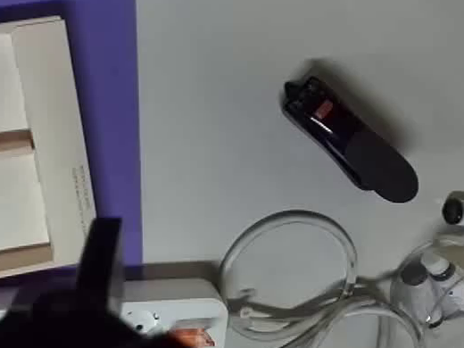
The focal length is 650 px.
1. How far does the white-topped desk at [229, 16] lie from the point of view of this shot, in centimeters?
Looks like 49.0 centimeters.
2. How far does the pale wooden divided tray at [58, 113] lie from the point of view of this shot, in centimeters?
Looks like 47.1 centimeters.
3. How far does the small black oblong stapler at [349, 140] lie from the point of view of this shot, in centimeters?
Looks like 50.5 centimeters.
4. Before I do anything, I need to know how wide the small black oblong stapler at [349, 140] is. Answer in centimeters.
Just about 3.7 centimeters.
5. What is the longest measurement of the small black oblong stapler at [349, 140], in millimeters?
135 millimeters.
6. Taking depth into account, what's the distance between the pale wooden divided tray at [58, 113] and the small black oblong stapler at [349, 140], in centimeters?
Looks like 22.2 centimeters.
